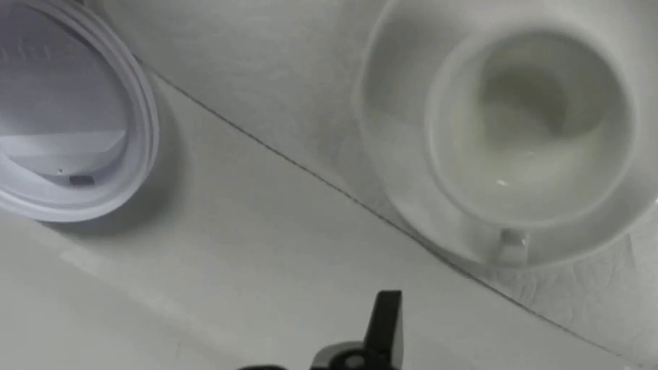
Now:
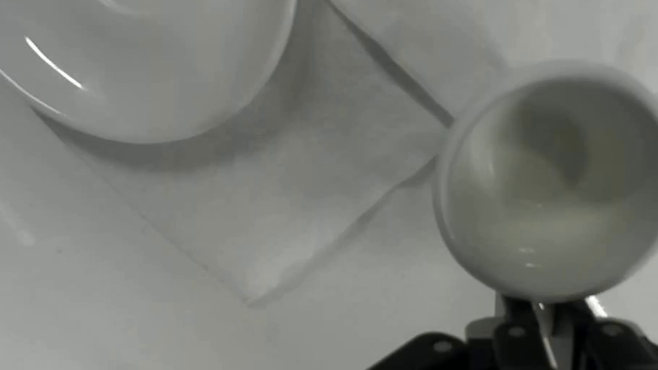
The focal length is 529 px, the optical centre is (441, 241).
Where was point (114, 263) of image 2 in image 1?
[520, 366]
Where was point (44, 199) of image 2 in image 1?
[454, 329]
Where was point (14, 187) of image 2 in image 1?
[428, 326]
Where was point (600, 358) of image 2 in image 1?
on the gripper
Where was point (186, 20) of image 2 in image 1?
[583, 146]
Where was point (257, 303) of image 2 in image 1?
[657, 366]
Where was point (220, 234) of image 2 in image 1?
[617, 315]
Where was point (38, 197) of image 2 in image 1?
[449, 329]
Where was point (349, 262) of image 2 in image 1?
out of view
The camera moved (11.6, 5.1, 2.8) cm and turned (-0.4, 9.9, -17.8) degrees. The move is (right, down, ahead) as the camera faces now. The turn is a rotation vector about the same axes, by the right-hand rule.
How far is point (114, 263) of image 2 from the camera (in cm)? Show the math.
Match in image 1: (520, 366)
Lens distortion: small
With the camera's turn undone = (520, 366) rotated by (0.4, -9.9, 17.8) degrees = (388, 366)
Shift in x = 388 - 114 = 274 px
Pixels from centre = 388 - 441 = -53 px
Depth = (focal length * move right - pixels from centre * move ahead) / shift = (529 * 11.6 - (-53) * 2.8) / 274 = (6136.4 - (-148.4)) / 274 = 6284.8 / 274 = 22.9 cm
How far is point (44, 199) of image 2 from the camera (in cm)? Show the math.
Match in image 1: (454, 329)
Lens distortion: small
With the camera's turn undone = (454, 329) rotated by (0.4, -9.9, 17.8) degrees = (336, 312)
Shift in x = 336 - 44 = 292 px
Pixels from centre = 336 - 441 = -105 px
Depth = (focal length * move right - pixels from centre * move ahead) / shift = (529 * 11.6 - (-105) * 2.8) / 292 = (6136.4 - (-294)) / 292 = 6430.4 / 292 = 22.0 cm
